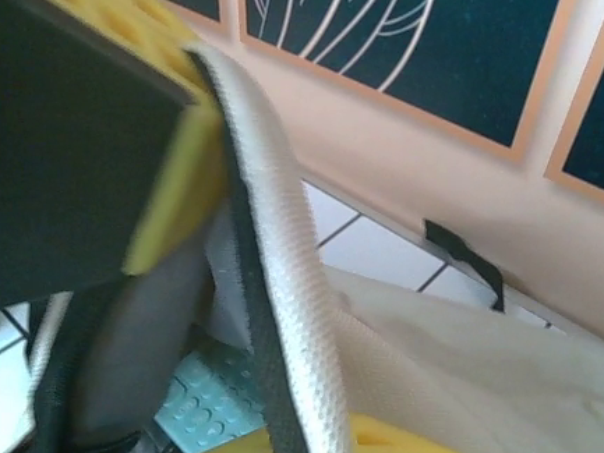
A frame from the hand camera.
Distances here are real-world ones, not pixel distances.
Length of the straight line joining the spot at pixel 226,116 and the spot at pixel 49,42? Roughly is fine.
Around 1 in, point to point.

does the spot at pixel 49,42 sit closer to the lens than the spot at pixel 325,187 does
Yes.

Distance of the spot at pixel 388,96 from the lens? Roughly is fine.
20 in from the camera.

i need the depth for the spot at pixel 226,116
Roughly is fine.
The depth is 3 in.

Could you estimate how far the spot at pixel 221,70 is from the camera? Roughly is fine.
Looks like 4 in.

Camera distance of the spot at pixel 278,35? Roughly is fine.
Close to 22 in.

What's the length of the vector from the spot at pixel 278,35 to the spot at pixel 218,18? Roughly is fine.
Somewhere around 4 in.

Depth estimate for the spot at pixel 218,18, please. Roughly is fine.
Close to 24 in.

